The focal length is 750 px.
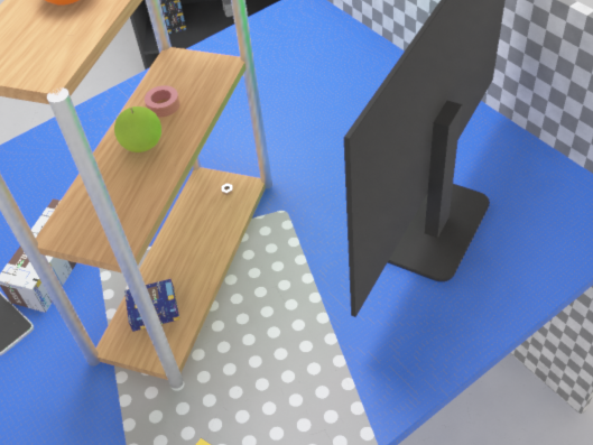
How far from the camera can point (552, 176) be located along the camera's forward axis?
1432mm

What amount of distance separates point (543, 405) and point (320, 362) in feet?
3.183

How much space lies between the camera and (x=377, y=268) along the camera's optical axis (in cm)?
114.8

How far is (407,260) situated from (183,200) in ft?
1.451

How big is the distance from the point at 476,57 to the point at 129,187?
0.621 metres

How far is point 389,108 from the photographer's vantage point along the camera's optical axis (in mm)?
940

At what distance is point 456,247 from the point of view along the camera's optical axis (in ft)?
4.366

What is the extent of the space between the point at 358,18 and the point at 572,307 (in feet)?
2.723

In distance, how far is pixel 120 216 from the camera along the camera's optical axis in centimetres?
103.3

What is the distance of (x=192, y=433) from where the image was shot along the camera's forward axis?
1153 mm

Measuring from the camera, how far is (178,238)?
4.536ft

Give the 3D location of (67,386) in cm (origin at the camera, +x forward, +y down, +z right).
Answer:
(122.4, 26.6, -37.2)

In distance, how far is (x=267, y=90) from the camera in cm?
165.9

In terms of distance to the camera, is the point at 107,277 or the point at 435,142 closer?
the point at 435,142

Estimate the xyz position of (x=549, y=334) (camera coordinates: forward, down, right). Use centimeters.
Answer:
(183.9, 27.1, 61.3)

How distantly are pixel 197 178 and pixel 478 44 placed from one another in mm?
583

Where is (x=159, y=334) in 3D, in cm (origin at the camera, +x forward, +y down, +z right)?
(108.4, 16.1, -19.7)

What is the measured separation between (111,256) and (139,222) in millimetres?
63

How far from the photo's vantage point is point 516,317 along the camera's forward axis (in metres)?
1.242
